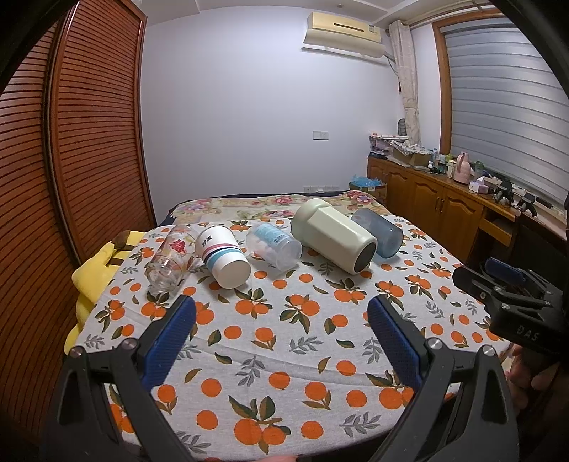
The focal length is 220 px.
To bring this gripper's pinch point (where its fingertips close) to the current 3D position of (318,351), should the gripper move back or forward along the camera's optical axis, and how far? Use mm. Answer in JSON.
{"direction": "forward", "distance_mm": 81}

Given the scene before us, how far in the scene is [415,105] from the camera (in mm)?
1662

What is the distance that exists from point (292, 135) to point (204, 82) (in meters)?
1.075

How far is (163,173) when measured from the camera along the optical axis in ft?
6.564

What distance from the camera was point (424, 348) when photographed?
0.062 m

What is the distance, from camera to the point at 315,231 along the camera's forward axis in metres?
0.347

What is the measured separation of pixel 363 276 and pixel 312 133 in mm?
2094

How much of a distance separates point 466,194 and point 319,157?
1537 mm

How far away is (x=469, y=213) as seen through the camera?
3.413 feet

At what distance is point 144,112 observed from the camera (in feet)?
5.409

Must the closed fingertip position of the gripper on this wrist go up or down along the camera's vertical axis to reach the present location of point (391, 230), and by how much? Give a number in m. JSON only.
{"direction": "up", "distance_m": 0.045}

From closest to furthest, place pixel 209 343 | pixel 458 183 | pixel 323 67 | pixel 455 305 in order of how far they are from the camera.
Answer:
pixel 209 343 < pixel 455 305 < pixel 458 183 < pixel 323 67

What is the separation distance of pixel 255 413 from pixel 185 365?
90mm

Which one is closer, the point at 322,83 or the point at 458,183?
the point at 458,183

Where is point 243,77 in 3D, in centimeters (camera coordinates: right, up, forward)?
(-38.9, 155.9, 170.0)

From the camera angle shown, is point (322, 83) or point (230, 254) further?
point (322, 83)

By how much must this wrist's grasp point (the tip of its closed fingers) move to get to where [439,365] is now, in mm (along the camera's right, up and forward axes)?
(55, -10, -79)

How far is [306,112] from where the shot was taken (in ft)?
6.451

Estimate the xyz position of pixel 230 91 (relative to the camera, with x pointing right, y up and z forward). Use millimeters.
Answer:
(-513, 1421, 1749)

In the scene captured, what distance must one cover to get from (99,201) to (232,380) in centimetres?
91.8

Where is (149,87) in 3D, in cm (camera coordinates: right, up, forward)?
(-136.8, 152.9, 152.8)

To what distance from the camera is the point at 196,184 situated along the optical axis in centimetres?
212.7

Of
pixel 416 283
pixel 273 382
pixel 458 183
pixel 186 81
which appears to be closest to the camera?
pixel 273 382

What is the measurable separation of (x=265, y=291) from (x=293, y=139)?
6.838 feet

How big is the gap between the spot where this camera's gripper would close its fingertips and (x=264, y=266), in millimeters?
228

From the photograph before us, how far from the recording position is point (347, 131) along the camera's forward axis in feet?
6.945
